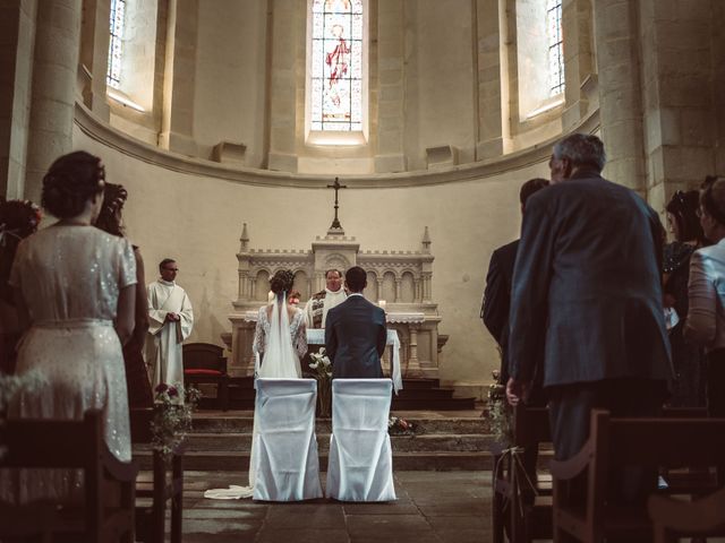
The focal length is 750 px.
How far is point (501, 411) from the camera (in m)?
3.375
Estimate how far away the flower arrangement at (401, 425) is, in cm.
741.8
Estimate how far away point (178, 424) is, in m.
3.322
